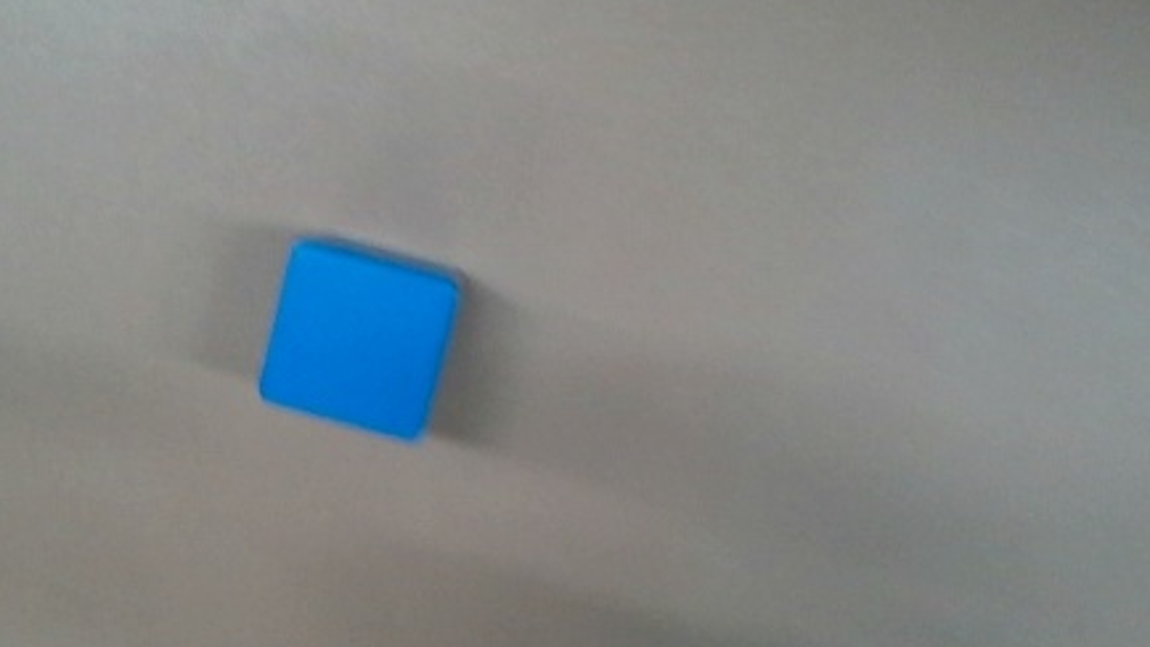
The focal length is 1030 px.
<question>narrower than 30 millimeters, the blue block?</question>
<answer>no</answer>
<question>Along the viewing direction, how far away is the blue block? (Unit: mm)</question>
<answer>298 millimeters</answer>
